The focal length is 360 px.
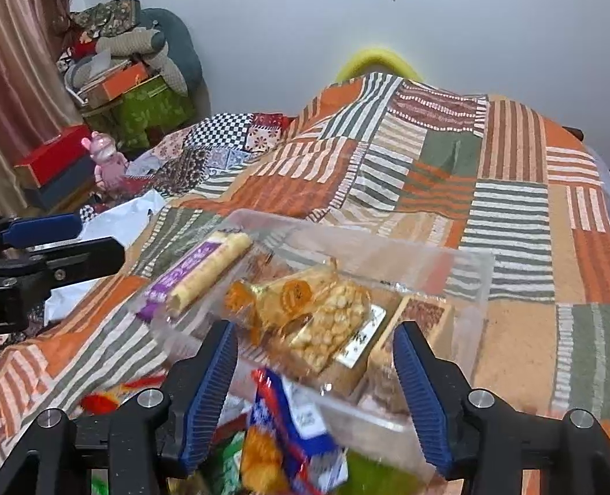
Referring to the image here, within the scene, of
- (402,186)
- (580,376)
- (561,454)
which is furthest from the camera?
(402,186)

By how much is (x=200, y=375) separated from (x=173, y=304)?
0.586 ft

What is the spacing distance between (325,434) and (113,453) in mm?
129

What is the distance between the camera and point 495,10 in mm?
1027

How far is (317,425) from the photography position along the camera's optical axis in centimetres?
16.5

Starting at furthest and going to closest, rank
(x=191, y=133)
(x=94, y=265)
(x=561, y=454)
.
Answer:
(x=191, y=133), (x=94, y=265), (x=561, y=454)

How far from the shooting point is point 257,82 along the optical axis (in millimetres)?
1617

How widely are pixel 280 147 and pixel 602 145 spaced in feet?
5.042

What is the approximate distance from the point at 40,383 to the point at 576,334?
538 millimetres

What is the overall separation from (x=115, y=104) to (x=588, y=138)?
2163mm

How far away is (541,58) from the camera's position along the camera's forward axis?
1.076m

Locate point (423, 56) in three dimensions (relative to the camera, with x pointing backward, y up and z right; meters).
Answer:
(-1.283, 0.795, 0.490)

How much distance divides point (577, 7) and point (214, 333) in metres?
1.644

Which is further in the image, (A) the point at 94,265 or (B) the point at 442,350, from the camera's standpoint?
(B) the point at 442,350

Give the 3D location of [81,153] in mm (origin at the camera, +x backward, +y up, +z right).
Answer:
(-1006, 314, -756)

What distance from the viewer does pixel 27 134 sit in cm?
130.5

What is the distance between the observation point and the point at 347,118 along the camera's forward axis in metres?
0.630

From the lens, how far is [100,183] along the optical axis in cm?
101.8

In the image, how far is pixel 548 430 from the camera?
0.198 feet

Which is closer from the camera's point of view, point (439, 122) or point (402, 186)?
point (402, 186)

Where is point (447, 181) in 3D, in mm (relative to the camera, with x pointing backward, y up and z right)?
(-553, 110, 235)

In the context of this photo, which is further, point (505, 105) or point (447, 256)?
point (505, 105)

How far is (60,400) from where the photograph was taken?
0.282m
